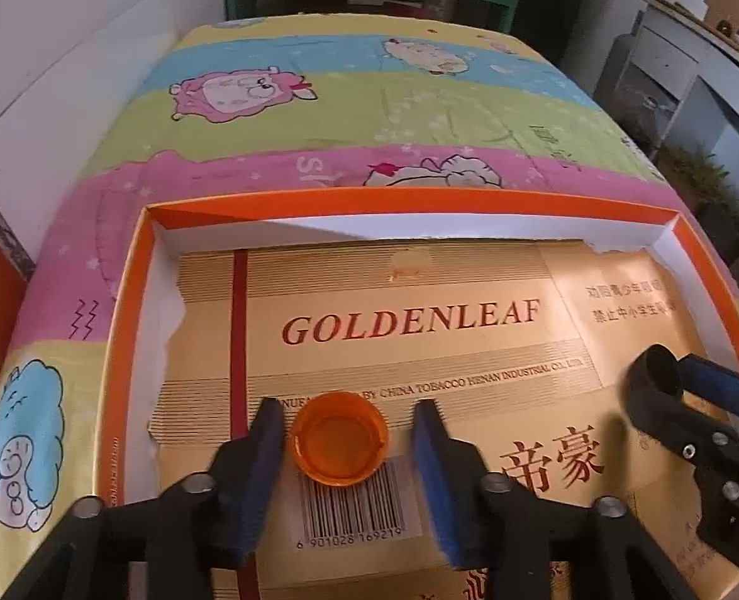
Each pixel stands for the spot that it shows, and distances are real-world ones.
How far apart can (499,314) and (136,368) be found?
0.145 m

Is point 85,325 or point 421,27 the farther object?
point 421,27

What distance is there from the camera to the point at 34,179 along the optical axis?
15.5 centimetres

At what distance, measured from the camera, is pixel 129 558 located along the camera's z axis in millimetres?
58

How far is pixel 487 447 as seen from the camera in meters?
0.125

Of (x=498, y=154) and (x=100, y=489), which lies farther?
(x=498, y=154)

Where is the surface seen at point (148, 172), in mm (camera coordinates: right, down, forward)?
(-133, -79, 200)

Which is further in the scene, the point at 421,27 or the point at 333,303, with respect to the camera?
the point at 421,27

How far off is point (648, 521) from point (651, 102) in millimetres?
1619

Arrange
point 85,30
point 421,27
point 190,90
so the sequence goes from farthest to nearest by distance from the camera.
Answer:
point 421,27, point 190,90, point 85,30

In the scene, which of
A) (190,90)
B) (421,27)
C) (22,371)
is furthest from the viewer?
(421,27)

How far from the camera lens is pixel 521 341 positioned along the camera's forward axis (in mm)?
154

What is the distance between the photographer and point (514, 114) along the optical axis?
291 millimetres

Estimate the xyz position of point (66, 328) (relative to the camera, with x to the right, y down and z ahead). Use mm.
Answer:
(-136, 12, 136)

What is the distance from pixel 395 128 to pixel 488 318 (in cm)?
15.4

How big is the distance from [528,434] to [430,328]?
0.057m

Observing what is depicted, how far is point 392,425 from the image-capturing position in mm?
127

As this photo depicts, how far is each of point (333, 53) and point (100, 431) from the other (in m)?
0.372

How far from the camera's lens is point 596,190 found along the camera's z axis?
9.49 inches

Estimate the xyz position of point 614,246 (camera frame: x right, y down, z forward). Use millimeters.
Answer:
(149, -33, 200)

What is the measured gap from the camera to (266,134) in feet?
0.749

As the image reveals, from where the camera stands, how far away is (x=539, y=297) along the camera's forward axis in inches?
6.70

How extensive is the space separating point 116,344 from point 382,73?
1.015 feet
